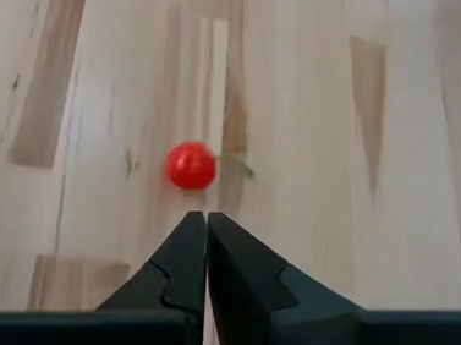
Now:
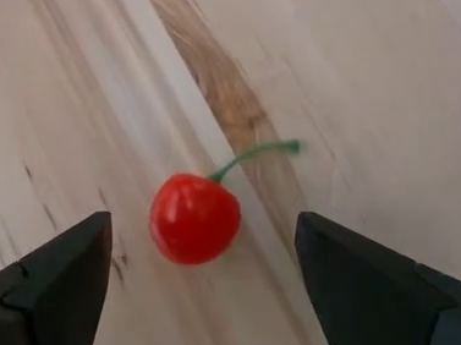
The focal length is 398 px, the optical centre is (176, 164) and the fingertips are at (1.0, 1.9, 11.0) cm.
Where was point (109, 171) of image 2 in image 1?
[154, 122]
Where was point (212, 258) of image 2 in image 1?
[191, 188]
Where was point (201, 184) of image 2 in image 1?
[204, 155]
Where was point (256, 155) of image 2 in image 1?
[230, 166]
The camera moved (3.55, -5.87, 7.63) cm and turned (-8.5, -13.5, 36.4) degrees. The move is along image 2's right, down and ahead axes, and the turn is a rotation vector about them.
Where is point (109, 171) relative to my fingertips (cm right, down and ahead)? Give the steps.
Match in image 1: (154, 122)
Lens distortion: small
With the camera's turn undone = (154, 122) rotated by (8.5, 13.5, -36.4) degrees = (203, 57)
Parallax in y = 57 - 171 = -114 px
Pixels from centre = 57 - 164 = -107 px
Depth = (focal length × move down - pixels from centre × move ahead) / parallax = (398 × (-5.87) - (-107) × 7.63) / (-114) = (-2336.26 - (-816.41)) / (-114) = -1519.85 / (-114) = 13.3 cm
Right of the camera = (x - centre x) × depth / focal length = (109 - 176) × 13.3 / 398 = -2.2 cm
Down from the camera = (y - centre y) × depth / focal length = (171 - 164) × 13.3 / 398 = 0.2 cm
Offset = (right, down, depth) - fingertips = (-2.2, 0.2, 13.3) - (1.0, 1.9, 11.0) = (-3.2, -1.7, 2.3) cm
Between the fingers? no
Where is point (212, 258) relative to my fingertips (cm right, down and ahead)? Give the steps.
Match in image 1: (191, 188)
Lens distortion: small
With the camera's turn undone = (191, 188) rotated by (8.5, 13.5, -36.4) degrees = (275, 88)
Parallax in y = 88 - 258 = -170 px
Pixels from centre = 88 - 164 = -76 px
Depth = (focal length × move down - pixels from centre × move ahead) / parallax = (398 × (-5.87) - (-76) × 7.63) / (-170) = (-2336.26 - (-579.88)) / (-170) = -1756.38 / (-170) = 10.3 cm
Right of the camera = (x - centre x) × depth / focal length = (212 - 176) × 10.3 / 398 = 0.9 cm
Down from the camera = (y - centre y) × depth / focal length = (258 - 164) × 10.3 / 398 = 2.4 cm
Offset = (right, down, depth) - fingertips = (0.9, 2.4, 10.3) - (1.0, 1.9, 11.0) = (-0.1, 0.5, -0.7) cm
Between the fingers? yes
